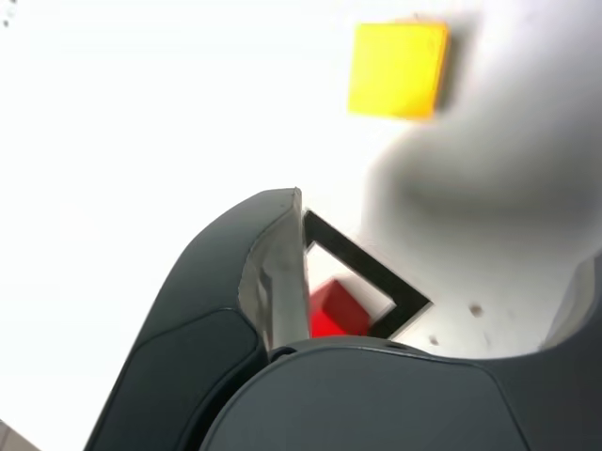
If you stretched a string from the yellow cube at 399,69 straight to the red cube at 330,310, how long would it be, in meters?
It comes to 0.146 m.
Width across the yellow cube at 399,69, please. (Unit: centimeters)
My estimate is 4.1 cm.
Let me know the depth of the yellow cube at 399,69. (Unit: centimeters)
It's about 16.6 cm away.
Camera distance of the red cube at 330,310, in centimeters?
The red cube at 330,310 sits about 23.6 cm away.
